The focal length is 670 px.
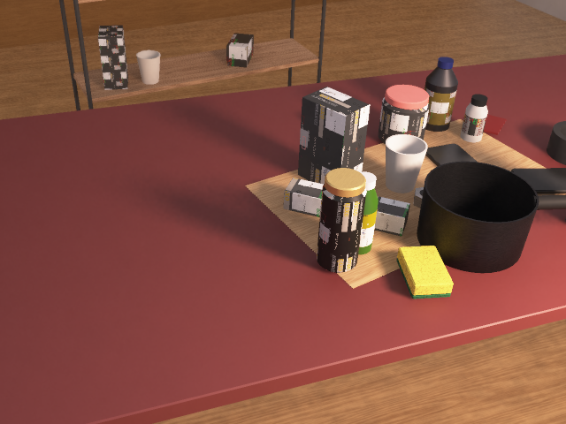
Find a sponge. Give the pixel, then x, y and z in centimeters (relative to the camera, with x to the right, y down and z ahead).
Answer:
[424, 272], at (20.2, 8.7, 96.1)

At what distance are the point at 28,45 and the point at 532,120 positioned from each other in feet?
10.545

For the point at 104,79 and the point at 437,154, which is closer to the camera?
the point at 437,154

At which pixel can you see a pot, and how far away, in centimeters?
(480, 202), 112.0 centimeters

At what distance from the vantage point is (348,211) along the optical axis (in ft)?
3.028

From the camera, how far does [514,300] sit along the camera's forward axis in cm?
96.0

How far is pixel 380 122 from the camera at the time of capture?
1.305m

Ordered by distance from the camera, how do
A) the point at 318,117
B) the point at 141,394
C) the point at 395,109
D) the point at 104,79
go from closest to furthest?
the point at 141,394
the point at 318,117
the point at 395,109
the point at 104,79

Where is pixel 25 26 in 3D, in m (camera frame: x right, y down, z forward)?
(-1.455, -1.046, 3.783)

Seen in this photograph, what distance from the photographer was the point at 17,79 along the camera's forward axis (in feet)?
11.373

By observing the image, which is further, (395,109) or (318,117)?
(395,109)

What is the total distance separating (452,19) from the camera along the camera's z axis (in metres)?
4.451

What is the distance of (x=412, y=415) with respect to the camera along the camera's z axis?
182.5 centimetres

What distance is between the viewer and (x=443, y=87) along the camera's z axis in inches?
51.60

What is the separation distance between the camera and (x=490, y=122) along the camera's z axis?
140.0cm

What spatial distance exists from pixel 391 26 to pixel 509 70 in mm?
2806

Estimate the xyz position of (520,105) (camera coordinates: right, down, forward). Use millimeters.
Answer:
(526, -236, 1483)

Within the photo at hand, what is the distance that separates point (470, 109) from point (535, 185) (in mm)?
205

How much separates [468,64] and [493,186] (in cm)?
295.7
